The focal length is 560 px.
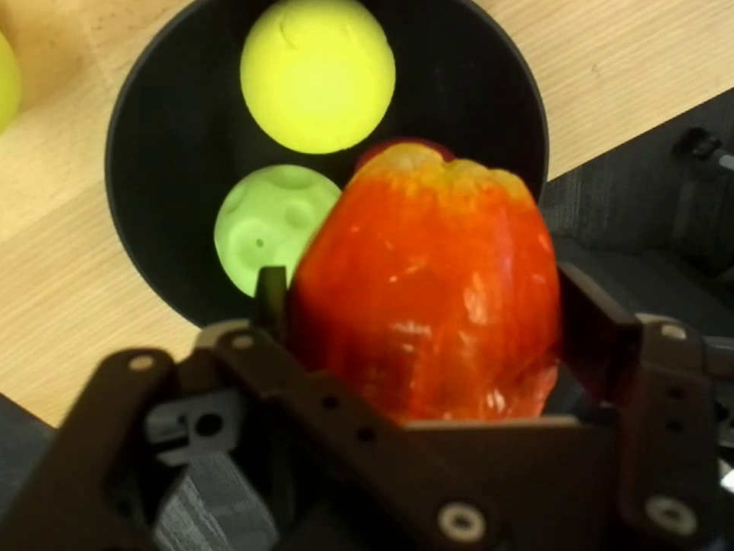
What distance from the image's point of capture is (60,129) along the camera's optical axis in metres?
0.25

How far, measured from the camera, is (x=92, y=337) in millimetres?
327

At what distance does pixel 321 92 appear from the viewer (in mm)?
202

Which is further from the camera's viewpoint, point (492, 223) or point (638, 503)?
point (492, 223)

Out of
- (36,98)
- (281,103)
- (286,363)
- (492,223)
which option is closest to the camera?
(286,363)

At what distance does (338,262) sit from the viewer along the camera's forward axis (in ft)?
0.43

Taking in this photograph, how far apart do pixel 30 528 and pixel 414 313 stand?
79 millimetres

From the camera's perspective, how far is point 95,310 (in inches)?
12.43

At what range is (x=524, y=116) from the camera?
22.3cm

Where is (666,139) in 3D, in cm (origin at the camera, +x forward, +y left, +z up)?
(130.4, -67.1, 30.6)

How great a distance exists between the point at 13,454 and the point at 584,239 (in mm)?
1723

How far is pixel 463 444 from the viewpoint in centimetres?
9.0

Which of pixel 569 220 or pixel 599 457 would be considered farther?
pixel 569 220

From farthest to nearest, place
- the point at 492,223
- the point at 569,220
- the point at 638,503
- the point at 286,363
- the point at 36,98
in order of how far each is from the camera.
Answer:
the point at 569,220 > the point at 36,98 > the point at 492,223 > the point at 286,363 > the point at 638,503

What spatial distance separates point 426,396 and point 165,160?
16.5 centimetres

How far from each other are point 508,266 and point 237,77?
16.9 cm

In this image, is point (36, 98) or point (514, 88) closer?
point (514, 88)

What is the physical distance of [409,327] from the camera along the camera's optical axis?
0.401 ft

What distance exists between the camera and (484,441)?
0.09 metres

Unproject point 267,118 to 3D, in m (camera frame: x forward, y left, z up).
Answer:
(0.210, 0.038, 0.059)

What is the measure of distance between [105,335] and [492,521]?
12.24 inches

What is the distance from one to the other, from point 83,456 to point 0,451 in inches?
74.76

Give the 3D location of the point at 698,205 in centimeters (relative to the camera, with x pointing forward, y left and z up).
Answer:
(143.7, -81.7, 17.3)
